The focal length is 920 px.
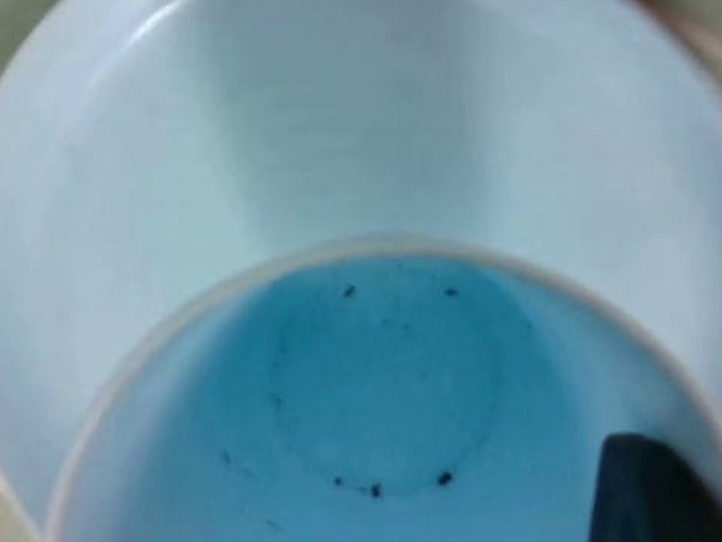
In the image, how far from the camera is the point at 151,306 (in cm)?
26.0

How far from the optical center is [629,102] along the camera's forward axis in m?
0.239

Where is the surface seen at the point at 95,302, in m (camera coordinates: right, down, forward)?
(-0.076, 0.009, 0.259)

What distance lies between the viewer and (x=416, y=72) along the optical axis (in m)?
0.252

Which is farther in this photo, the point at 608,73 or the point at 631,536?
the point at 608,73

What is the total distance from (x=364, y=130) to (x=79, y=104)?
81 millimetres

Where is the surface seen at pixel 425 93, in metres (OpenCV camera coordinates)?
(0.018, -0.049, 0.252)

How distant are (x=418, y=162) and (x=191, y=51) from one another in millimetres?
71

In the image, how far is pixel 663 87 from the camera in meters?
0.231

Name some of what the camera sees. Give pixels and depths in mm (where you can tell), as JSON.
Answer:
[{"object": "plate", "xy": [284, 101], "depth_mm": 257}, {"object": "cup", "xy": [373, 405]}]

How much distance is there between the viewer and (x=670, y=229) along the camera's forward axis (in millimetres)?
240

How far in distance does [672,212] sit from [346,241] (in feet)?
0.270

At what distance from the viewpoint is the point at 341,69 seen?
255 mm

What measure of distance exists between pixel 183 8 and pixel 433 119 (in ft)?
0.247

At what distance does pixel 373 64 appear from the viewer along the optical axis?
0.831 feet

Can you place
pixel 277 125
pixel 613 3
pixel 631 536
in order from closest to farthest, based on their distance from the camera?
pixel 631 536 → pixel 613 3 → pixel 277 125

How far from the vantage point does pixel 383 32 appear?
0.828 ft
